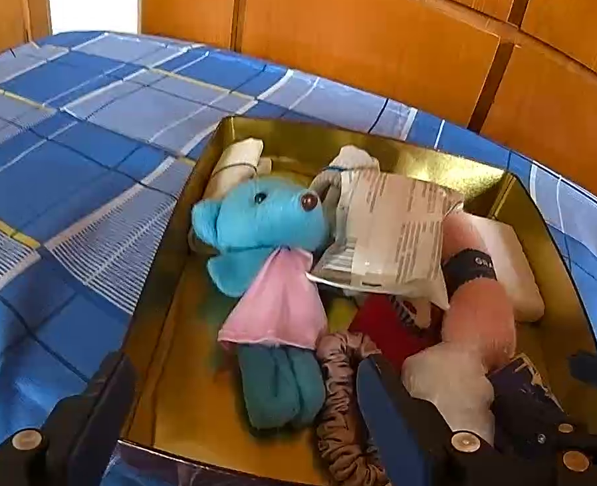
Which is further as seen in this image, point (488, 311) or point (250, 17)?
point (250, 17)

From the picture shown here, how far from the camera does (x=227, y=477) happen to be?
5.30 inches

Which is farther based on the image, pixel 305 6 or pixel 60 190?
pixel 305 6

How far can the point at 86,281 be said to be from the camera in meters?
0.23

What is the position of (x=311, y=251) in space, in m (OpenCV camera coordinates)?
(0.007, 0.005, 0.230)

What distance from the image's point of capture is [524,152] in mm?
485

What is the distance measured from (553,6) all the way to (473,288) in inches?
15.33

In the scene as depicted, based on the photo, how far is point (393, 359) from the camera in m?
0.21

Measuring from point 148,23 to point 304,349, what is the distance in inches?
28.35

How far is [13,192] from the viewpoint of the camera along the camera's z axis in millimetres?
275

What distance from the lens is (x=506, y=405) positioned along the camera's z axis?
0.17 m

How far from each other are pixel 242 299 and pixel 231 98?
0.31m

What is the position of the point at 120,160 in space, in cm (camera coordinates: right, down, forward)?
(-15.4, -7.3, 32.9)

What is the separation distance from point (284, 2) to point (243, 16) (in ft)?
0.25

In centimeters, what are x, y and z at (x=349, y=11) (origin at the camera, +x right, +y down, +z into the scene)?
(7.6, -30.7, 48.2)

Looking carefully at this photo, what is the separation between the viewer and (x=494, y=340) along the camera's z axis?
213 mm

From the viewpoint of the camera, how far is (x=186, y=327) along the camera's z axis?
0.23m

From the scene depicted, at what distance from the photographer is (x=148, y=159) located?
0.34 m

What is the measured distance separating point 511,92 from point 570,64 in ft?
0.31

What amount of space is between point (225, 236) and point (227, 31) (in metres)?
0.49

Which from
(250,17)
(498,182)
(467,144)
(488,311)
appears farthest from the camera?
(250,17)

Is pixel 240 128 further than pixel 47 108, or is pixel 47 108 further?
pixel 47 108

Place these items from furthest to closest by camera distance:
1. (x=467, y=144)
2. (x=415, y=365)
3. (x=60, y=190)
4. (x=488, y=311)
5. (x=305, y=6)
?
(x=305, y=6)
(x=467, y=144)
(x=60, y=190)
(x=488, y=311)
(x=415, y=365)
